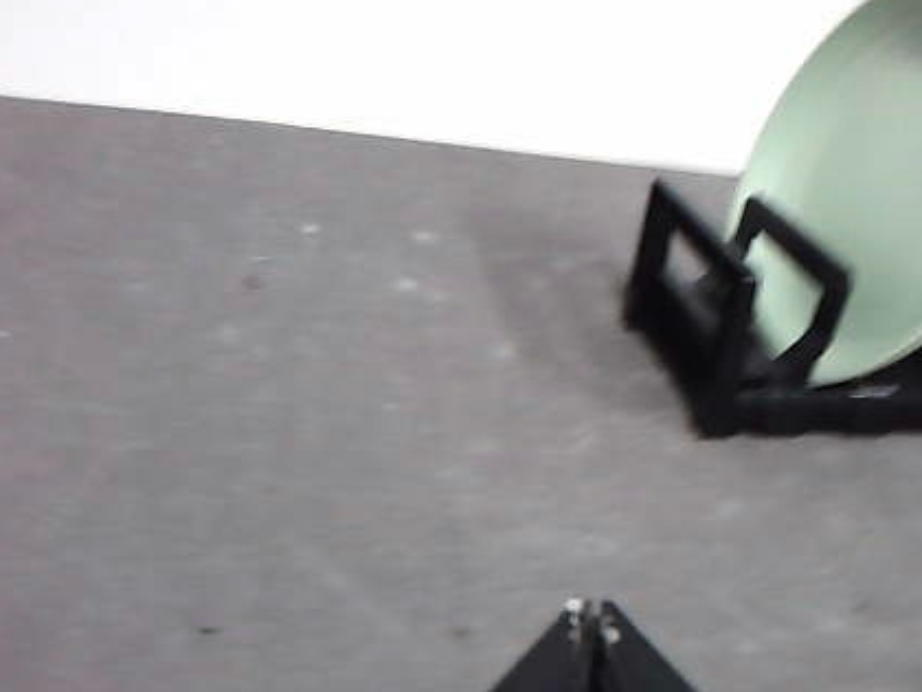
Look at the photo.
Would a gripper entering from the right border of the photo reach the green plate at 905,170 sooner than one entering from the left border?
yes

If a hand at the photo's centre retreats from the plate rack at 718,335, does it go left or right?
left

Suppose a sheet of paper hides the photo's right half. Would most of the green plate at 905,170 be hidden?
yes

